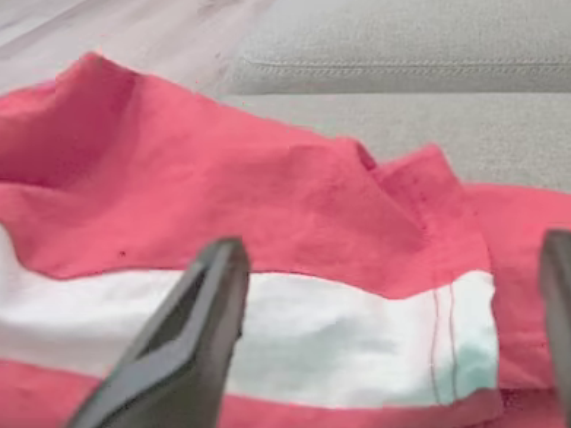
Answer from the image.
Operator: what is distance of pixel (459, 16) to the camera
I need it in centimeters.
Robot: Roughly 65.1 cm.
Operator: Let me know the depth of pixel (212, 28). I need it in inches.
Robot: Roughly 76.1 in.
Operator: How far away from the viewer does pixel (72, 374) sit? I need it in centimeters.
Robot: Roughly 19.4 cm.
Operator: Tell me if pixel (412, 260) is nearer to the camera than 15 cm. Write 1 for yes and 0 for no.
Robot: 0
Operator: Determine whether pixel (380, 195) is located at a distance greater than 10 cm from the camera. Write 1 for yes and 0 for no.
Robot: 1
